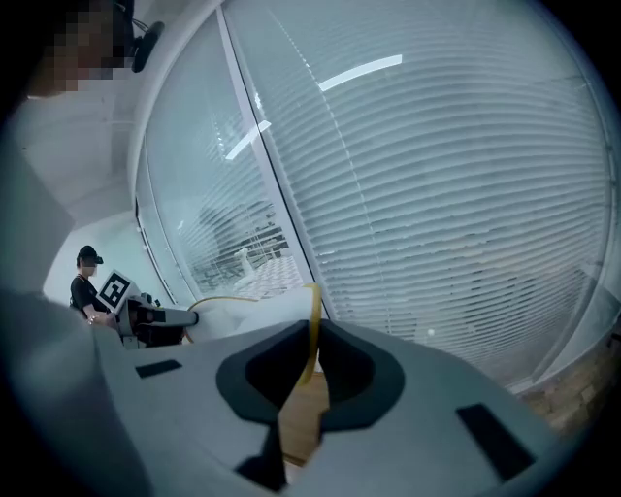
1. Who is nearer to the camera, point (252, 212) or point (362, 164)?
Point (362, 164) is the nearer one.
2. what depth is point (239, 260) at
Close to 527 mm.
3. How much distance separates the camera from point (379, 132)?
Around 219 mm.
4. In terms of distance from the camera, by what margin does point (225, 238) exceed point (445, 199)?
It's 296 mm farther away.
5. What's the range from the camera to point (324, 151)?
About 274 mm.
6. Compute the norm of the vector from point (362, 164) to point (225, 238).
Approximately 523 mm.
